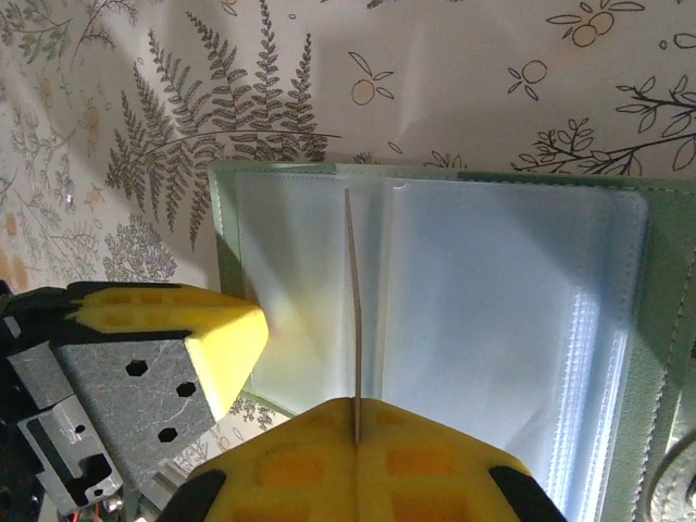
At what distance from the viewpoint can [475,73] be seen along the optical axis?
11.6cm

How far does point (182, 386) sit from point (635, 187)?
0.458ft

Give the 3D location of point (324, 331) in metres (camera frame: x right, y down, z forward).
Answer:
(-0.010, 0.026, 0.160)

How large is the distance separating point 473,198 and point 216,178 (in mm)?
113

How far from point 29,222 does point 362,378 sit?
301 mm

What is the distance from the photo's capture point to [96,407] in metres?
0.13

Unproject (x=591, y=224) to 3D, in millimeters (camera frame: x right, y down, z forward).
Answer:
(58, -9, 102)

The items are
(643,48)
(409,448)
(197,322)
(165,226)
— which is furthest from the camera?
(165,226)

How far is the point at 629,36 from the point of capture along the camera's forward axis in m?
0.10

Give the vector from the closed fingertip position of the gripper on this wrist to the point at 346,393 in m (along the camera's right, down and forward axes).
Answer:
(-0.003, 0.014, 0.065)

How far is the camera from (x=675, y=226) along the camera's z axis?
0.314ft

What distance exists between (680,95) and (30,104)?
1.136 feet

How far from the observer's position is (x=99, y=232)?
0.834 feet

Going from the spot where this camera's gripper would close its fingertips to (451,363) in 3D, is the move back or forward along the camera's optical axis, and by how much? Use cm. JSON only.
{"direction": "forward", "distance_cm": 3.7}

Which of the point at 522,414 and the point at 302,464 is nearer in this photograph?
the point at 302,464

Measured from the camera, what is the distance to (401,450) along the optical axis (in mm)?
70

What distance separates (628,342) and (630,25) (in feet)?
0.24

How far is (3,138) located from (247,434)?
29.5cm

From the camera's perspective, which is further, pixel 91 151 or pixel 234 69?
pixel 91 151

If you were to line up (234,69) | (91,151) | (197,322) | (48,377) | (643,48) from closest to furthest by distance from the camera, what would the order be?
(643,48) < (48,377) < (197,322) < (234,69) < (91,151)

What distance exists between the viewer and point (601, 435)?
0.11 meters

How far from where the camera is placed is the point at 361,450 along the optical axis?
69 millimetres

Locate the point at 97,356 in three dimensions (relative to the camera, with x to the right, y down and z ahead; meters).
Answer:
(-0.074, 0.028, 0.122)

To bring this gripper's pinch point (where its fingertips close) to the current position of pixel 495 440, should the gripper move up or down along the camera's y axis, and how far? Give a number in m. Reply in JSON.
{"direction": "down", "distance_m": 0.019}

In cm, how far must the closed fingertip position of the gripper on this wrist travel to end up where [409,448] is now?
2.4

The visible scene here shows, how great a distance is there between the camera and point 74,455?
5.25 inches

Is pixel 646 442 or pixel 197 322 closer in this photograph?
pixel 646 442
